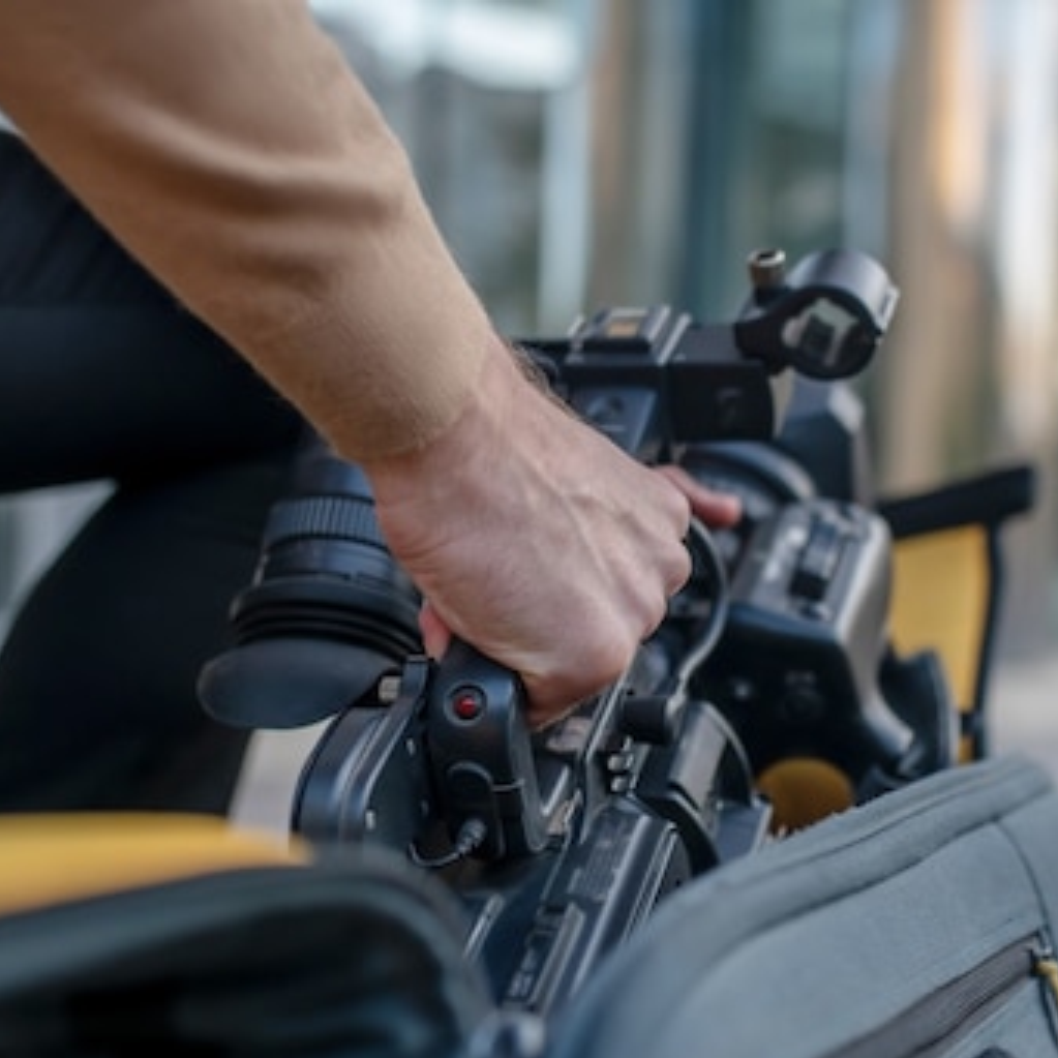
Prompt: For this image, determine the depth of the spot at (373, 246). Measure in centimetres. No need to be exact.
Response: The depth is 87 centimeters.

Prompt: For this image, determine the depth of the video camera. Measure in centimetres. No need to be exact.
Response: The depth is 107 centimeters.

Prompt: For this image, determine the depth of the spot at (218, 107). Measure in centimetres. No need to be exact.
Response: The depth is 83 centimeters.

